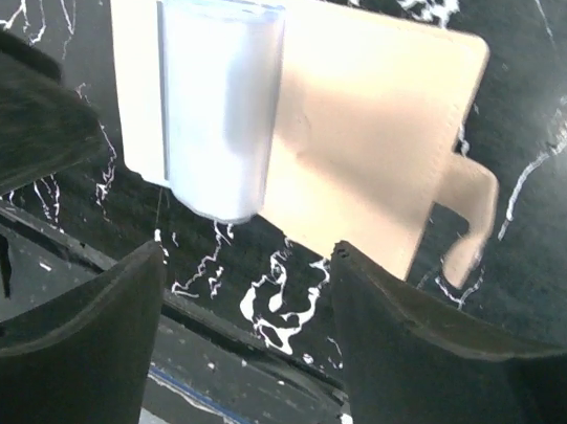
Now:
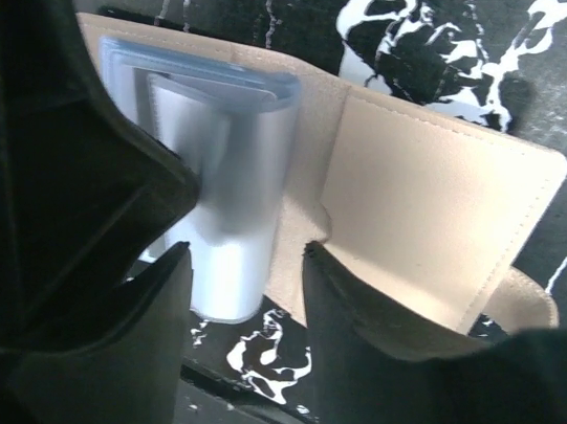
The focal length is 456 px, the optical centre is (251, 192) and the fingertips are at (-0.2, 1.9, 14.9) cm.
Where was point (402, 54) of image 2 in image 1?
[368, 4]
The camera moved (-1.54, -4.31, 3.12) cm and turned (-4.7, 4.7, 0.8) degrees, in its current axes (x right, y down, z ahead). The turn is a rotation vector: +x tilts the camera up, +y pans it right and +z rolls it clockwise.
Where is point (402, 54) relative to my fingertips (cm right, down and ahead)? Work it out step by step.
In image 1: (368, 4)
Lens distortion: small
Without the rotation = (368, 4) rotated by (4.7, -4.7, -0.8) degrees = (330, -39)
Parallax in y = -39 - 54 = -93 px
Pixels from centre = -39 - 192 = -231 px
Depth = (focal length * move down - pixels from centre * move ahead) / parallax = (456 * (-4.31) - (-231) * 3.12) / (-93) = (-1965.36 - (-720.72)) / (-93) = -1244.64 / (-93) = 13.4 cm
Right of the camera = (x - centre x) * depth / focal length = (402 - 251) * 13.4 / 456 = 4.4 cm
Down from the camera = (y - centre y) * depth / focal length = (54 - 192) * 13.4 / 456 = -4.1 cm
From the fingertips = (right, down, depth) - fingertips = (4.4, -4.1, 13.4) - (-0.2, 1.9, 14.9) = (4.6, -6.0, -1.5) cm
Between the fingers? no
